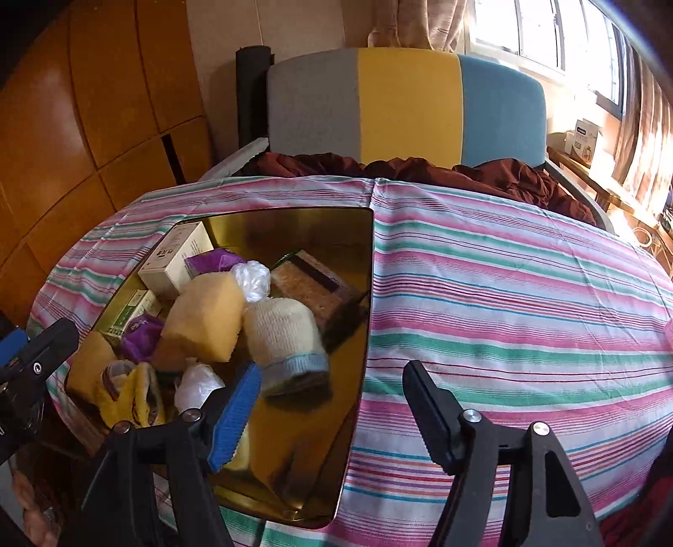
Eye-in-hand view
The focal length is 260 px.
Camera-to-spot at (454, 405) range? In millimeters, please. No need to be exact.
77 millimeters

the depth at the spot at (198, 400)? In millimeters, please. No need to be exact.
140 millimeters

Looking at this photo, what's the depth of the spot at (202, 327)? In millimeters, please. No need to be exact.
161 millimeters

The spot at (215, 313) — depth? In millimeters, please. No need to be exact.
170 millimeters

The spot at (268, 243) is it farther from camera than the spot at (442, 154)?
nope

